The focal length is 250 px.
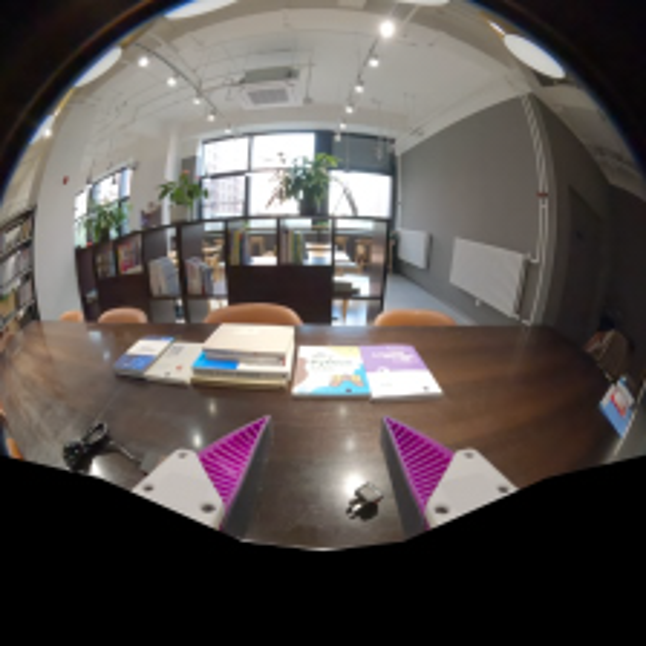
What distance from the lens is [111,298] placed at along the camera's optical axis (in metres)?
1.784

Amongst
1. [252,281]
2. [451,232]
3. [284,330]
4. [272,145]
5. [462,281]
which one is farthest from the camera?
[272,145]

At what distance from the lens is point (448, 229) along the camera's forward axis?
3629 millimetres

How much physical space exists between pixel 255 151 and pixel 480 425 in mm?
6793

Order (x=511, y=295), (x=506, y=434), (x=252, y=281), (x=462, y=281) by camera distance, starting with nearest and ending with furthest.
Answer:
(x=506, y=434), (x=252, y=281), (x=511, y=295), (x=462, y=281)

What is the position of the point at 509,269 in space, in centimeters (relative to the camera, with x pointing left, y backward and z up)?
(-209.9, -223.3, 59.5)

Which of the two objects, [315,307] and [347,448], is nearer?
[347,448]

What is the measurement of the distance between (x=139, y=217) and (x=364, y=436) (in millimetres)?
7061

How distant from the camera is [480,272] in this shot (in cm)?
281.1

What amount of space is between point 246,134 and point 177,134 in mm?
1915

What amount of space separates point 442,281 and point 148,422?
174.77 inches

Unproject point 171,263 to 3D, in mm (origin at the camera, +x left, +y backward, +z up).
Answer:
(1317, -1861, 506)

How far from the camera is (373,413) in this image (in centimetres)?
56.0

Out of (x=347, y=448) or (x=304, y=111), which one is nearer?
(x=347, y=448)

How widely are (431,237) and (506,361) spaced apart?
4.153 metres

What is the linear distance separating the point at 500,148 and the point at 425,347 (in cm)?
306.5

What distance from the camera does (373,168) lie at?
536.8 centimetres

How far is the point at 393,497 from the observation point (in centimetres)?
34.7

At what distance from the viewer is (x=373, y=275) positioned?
83.57 inches

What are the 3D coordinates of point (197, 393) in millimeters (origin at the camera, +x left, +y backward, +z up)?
(333, -589, -189)

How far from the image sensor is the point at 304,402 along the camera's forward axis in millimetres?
594

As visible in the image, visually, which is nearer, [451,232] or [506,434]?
[506,434]

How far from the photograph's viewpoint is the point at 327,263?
68.57 inches
